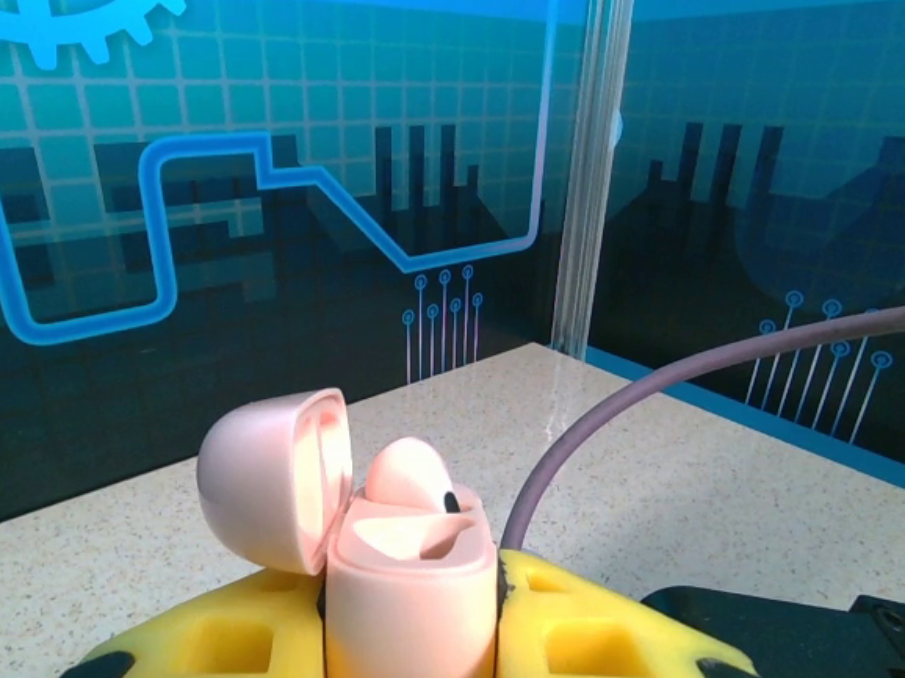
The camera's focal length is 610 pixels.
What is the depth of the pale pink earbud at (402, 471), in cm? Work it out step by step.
Actual size: about 1.2 cm
Endpoints: (371, 466), (450, 479)
Apparent size = sqrt((450 - 371)^2 + (479 - 466)^2) = 80 px
Distance = focal length * actual size / apparent size = 610 * 1.2 / 80 = 9.2 cm
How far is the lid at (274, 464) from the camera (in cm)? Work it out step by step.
Actual size: about 2.1 cm
Endpoints: (274, 400), (274, 569)
Apparent size = 569 - 400 = 169 px
Distance = focal length * actual size / apparent size = 610 * 2.1 / 169 = 7.6 cm
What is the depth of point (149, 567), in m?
0.457
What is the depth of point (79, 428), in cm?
52.4
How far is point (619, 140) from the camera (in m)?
0.765
